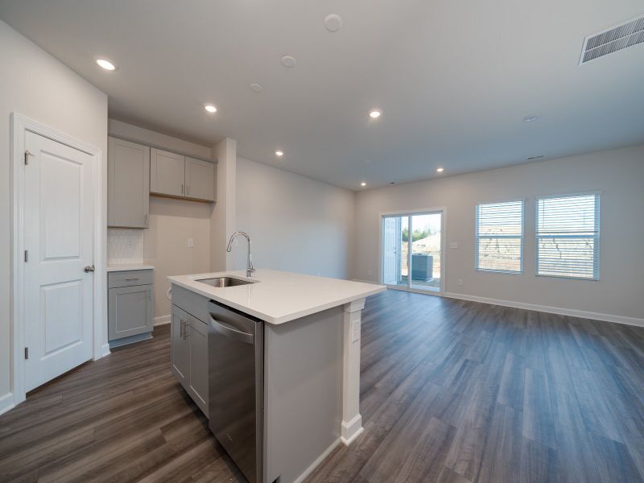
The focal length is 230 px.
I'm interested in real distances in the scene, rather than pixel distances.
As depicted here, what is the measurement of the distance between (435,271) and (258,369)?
5.66 metres

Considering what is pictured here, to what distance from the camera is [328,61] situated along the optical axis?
2.05 meters

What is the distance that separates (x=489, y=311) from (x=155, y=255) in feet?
19.1

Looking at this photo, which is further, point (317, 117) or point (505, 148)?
point (505, 148)

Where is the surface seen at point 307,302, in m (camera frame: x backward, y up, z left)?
(-1.25, -0.33, 0.08)

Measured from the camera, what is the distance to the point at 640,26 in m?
1.70

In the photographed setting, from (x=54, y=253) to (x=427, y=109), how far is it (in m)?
4.12

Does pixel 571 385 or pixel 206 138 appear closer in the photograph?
pixel 571 385

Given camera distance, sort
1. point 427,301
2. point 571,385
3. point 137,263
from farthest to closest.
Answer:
point 427,301, point 137,263, point 571,385

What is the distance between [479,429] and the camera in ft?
5.33

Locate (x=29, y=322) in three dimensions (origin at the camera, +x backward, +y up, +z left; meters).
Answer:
(-1.92, -0.67, 2.41)

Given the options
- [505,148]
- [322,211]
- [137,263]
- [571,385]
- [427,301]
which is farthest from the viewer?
[322,211]

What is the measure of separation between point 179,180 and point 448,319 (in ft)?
15.7

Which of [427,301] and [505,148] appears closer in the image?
[505,148]

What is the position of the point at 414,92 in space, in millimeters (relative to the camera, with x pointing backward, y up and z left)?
(-2473, 1580, -989)

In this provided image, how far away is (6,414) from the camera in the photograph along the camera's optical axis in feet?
5.52

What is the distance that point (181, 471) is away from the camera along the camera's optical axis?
1278 millimetres

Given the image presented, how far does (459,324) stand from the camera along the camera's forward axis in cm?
367

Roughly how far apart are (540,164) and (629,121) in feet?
5.03

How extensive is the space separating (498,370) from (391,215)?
460 cm

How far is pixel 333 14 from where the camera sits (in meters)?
1.62

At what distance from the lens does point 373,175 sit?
555 centimetres

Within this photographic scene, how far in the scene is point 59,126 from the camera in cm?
214
